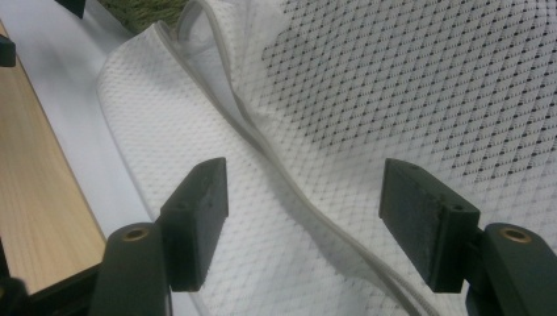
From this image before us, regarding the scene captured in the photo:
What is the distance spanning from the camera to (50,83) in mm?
270

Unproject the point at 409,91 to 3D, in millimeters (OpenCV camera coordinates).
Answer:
(77, -39, 167)

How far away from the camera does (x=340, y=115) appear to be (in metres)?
0.18

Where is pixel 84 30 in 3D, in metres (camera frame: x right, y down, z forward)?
(-0.221, -0.145, 0.323)

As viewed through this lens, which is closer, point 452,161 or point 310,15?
point 452,161

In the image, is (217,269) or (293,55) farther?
(293,55)

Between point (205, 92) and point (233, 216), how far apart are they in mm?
123

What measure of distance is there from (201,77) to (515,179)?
0.789ft

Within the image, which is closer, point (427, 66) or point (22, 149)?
point (427, 66)

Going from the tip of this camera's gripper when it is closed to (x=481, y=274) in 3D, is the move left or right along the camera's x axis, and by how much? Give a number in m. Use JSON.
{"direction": "right", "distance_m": 0.038}

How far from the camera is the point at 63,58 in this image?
0.959ft

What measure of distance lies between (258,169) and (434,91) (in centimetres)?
12.0

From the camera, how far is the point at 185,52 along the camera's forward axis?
0.27 m

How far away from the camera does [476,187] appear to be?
0.504 ft

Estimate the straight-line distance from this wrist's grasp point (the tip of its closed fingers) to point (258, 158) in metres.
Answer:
0.10

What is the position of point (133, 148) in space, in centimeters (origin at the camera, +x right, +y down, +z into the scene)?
(-11.0, -0.7, 21.7)

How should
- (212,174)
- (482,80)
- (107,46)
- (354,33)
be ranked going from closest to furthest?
(212,174) → (482,80) → (354,33) → (107,46)

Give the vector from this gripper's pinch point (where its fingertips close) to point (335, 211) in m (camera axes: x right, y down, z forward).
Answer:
(0.027, 0.026, 0.064)

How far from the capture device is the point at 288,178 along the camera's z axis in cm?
18.8

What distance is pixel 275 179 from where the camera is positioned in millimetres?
198

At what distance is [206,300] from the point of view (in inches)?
6.06

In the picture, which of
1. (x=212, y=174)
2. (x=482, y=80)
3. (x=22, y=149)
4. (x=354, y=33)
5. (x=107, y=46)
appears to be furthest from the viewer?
(x=107, y=46)

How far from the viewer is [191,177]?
88mm

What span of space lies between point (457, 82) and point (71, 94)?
1.009ft

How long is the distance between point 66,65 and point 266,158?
239 millimetres

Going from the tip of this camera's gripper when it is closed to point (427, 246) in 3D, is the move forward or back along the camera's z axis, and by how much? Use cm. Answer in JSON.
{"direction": "back", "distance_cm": 3.7}
